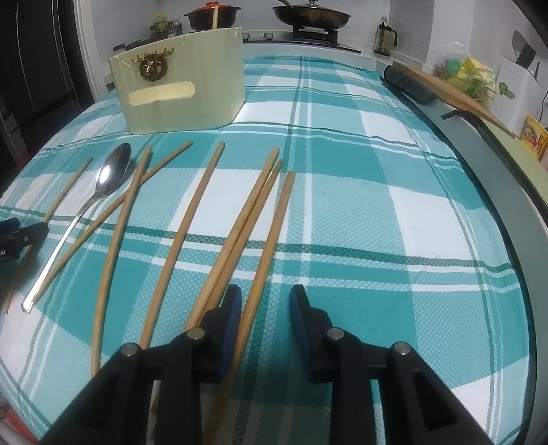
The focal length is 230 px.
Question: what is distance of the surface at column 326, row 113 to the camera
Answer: Its depth is about 11.0 inches.

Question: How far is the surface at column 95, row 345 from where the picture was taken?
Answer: Maybe 3.5 inches.

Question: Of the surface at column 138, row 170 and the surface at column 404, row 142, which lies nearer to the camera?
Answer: The surface at column 138, row 170 is closer to the camera.

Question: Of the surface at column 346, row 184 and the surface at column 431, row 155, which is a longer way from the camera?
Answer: The surface at column 431, row 155 is further.

